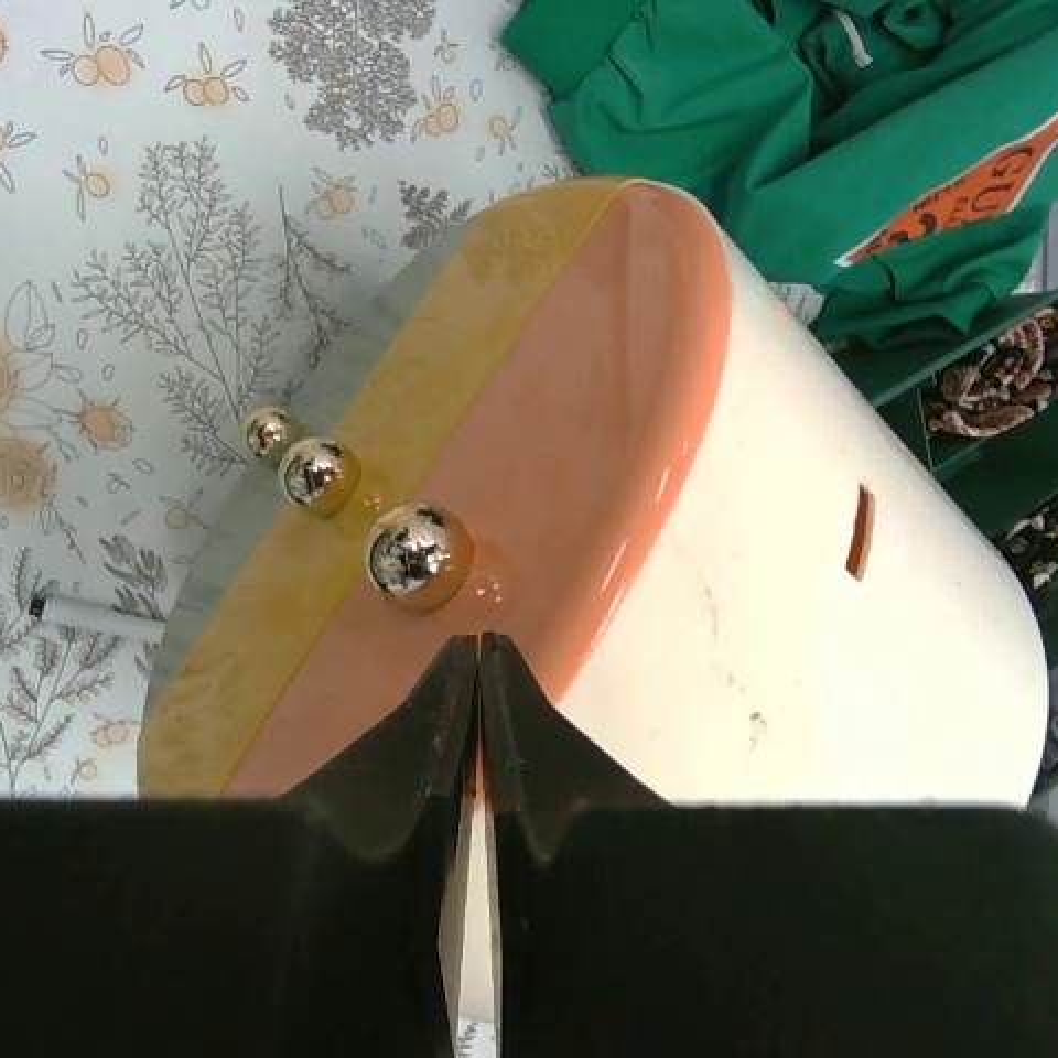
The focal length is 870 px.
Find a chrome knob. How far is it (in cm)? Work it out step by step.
Pixel: (419, 541)
Edge pixels: (368, 536), (469, 576)
Size in the image = √((469 − 368)² + (576 − 536)²) = 109 px
True size ≈ 2.3 cm
Distance from the camera = focal length × true size / size in the image = 870 × 2.3 / 109 = 18.4 cm
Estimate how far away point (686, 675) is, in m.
0.16
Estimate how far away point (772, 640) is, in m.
0.17
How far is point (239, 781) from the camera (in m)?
0.21
